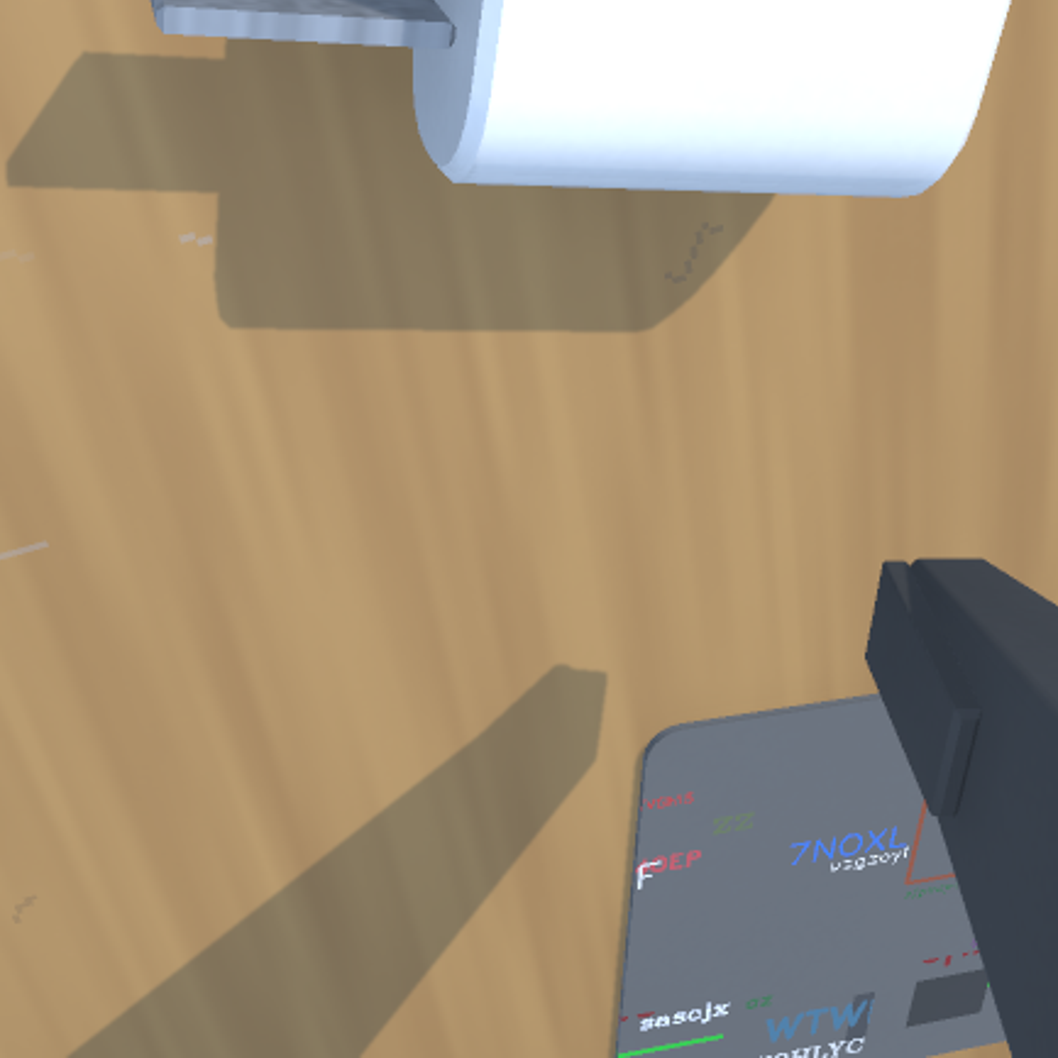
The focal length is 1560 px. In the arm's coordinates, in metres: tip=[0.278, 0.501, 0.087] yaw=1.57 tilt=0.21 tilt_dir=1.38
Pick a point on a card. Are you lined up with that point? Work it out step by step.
Card: pixel (851, 868)
Spot straight below the gripper: (369, 507)
Offset right in the image ≈ 0.047 m
Offset up in the image ≈ -0.048 m
Image right, in the arm's axes = (cos(yaw), sin(yaw)) = (cos(1.57), sin(1.57)) = (0.001, 1.000)
Image up, in the arm's axes = (-sin(yaw), cos(yaw)) = (-1.000, 0.001)
Move = offset right · image right + offset up · image up = 0.047 · (0.001, 1.000) + (-0.048) · (-1.000, 0.001) = (0.048, 0.047) m
New position = tip + move = (0.278, 0.501) + (0.048, 0.047) = (0.326, 0.548) m
Distance to move = √(0.048² + 0.047²) = 0.067 m
Lined up (within 0.02 m)? 0.067 ≥ 0.02, so no
